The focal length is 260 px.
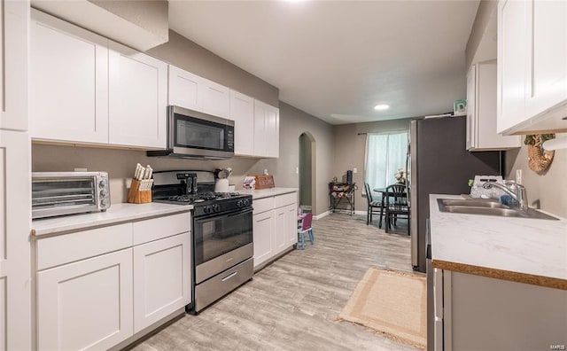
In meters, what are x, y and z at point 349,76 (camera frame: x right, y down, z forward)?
(0.89, -1.33, 3.49)

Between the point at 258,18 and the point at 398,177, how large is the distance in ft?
14.2

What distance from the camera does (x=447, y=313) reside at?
883 mm

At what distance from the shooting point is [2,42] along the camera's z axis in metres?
1.19

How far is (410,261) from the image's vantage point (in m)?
3.29

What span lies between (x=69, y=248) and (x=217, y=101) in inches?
73.4

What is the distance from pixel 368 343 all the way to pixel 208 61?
9.56ft

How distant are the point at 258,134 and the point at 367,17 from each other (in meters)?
1.81

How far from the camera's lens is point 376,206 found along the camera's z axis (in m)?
5.39

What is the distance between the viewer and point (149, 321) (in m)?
1.78

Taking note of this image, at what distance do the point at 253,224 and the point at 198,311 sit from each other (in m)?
1.00

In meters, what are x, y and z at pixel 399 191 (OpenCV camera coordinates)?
(2.19, 0.31, 4.89)

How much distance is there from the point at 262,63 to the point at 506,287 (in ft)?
9.79

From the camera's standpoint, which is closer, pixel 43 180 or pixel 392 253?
pixel 43 180

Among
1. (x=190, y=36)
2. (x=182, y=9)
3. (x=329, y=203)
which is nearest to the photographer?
(x=182, y=9)

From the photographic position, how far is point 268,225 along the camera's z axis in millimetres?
3113

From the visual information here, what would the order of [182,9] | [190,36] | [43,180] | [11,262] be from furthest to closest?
1. [190,36]
2. [182,9]
3. [43,180]
4. [11,262]

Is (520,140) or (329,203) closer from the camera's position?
(520,140)

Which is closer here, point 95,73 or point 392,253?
point 95,73

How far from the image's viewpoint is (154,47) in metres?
2.16

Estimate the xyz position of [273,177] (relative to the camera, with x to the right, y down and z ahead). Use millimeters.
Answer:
(-176, 38, 4449)

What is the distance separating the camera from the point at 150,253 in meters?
1.79

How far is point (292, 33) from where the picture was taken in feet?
7.84
